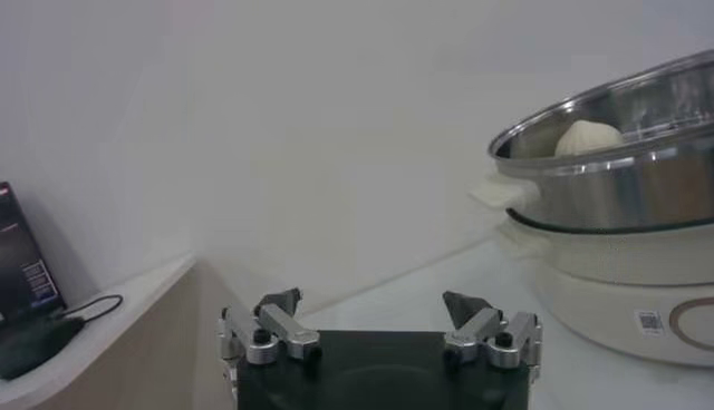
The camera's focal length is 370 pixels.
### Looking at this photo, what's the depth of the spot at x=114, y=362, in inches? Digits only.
29.4

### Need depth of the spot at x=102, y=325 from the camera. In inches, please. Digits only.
19.0

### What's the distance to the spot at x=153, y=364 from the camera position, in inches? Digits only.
29.5

